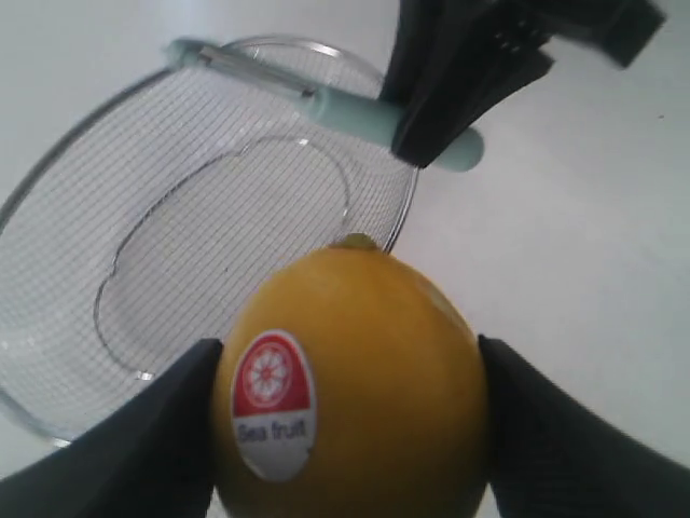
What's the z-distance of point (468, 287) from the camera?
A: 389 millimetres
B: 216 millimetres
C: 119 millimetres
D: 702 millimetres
A

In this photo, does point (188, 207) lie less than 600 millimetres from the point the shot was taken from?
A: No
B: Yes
B

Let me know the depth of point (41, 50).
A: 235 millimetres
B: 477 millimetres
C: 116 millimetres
B

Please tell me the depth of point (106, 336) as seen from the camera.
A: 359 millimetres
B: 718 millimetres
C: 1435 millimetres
A

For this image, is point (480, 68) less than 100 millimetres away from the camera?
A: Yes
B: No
B

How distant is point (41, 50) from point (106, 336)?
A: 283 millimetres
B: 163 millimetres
A

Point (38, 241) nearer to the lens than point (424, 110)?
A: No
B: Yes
A

